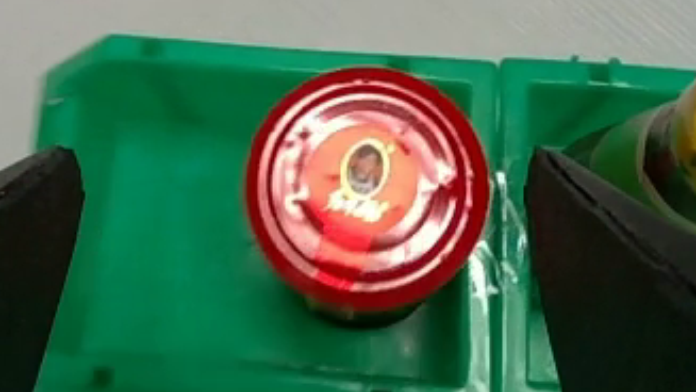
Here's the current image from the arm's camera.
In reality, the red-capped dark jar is seven centimetres wide.
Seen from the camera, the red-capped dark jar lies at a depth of twenty-two centimetres.
